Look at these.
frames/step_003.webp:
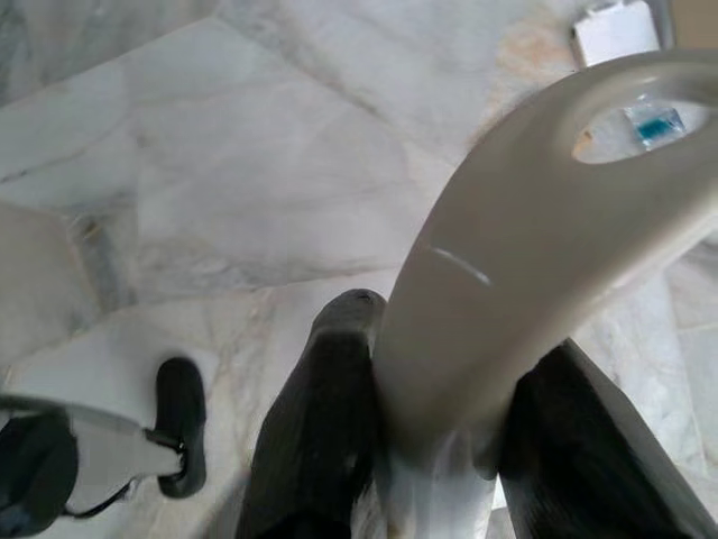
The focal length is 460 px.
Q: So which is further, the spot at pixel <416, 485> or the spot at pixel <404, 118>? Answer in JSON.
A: {"value": "spot at pixel <404, 118>"}
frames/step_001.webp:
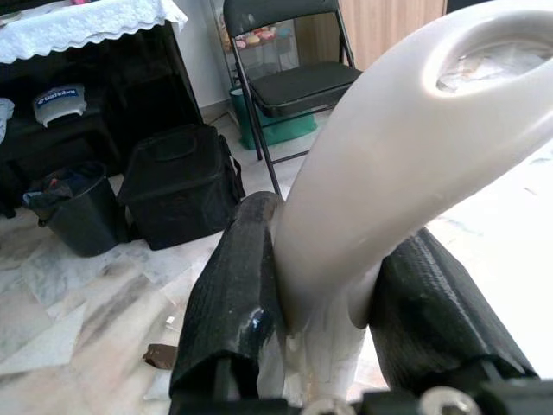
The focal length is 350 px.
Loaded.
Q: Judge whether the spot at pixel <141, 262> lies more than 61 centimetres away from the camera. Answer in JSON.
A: {"value": true}
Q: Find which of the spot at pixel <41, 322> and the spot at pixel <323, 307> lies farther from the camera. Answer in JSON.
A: {"value": "spot at pixel <41, 322>"}
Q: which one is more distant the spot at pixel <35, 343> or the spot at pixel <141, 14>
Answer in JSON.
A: {"value": "spot at pixel <141, 14>"}
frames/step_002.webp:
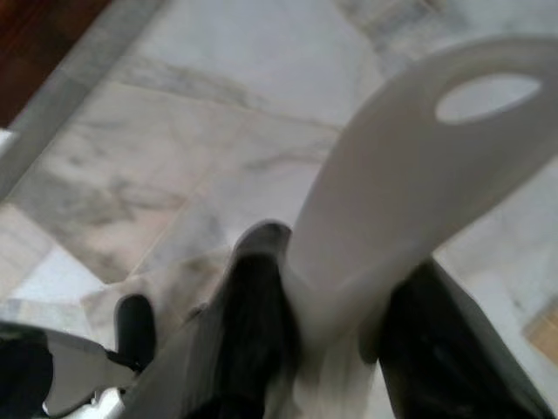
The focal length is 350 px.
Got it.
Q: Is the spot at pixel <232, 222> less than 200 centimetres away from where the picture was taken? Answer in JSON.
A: {"value": true}
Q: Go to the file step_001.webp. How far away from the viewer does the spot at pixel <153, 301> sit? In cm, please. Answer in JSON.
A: {"value_cm": 109.2}
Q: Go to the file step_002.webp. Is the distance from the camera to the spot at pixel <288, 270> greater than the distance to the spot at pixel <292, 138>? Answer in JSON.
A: {"value": false}
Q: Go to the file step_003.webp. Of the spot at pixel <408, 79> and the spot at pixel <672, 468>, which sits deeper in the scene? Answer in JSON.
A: {"value": "spot at pixel <408, 79>"}
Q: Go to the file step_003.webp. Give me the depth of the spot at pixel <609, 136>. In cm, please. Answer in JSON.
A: {"value_cm": 65.6}
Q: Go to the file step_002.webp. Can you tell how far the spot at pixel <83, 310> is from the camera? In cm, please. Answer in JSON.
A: {"value_cm": 67.7}
